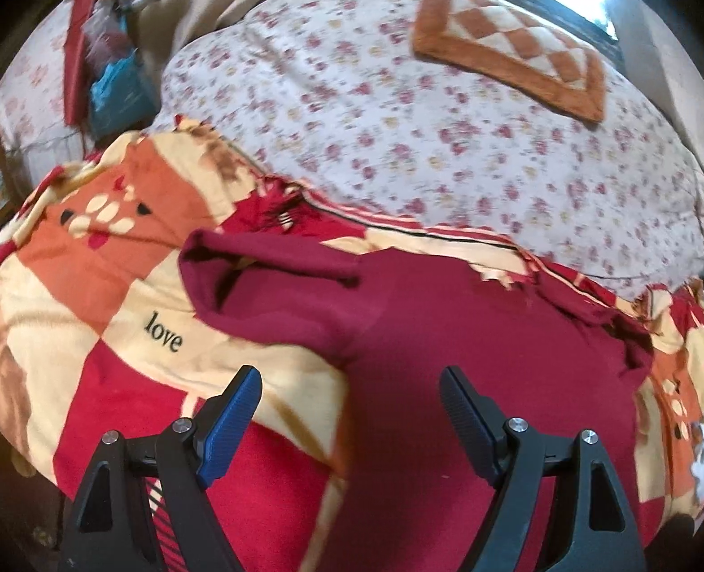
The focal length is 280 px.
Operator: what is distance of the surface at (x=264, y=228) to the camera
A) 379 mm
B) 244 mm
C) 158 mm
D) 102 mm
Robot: A) 379 mm
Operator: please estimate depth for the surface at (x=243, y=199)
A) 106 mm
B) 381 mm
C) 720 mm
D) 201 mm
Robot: B) 381 mm
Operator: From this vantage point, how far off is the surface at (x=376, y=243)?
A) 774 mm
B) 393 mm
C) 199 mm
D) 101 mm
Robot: B) 393 mm
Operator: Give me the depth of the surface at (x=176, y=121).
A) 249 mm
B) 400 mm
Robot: B) 400 mm
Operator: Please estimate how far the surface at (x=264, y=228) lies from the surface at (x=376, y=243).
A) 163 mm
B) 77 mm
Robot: A) 163 mm
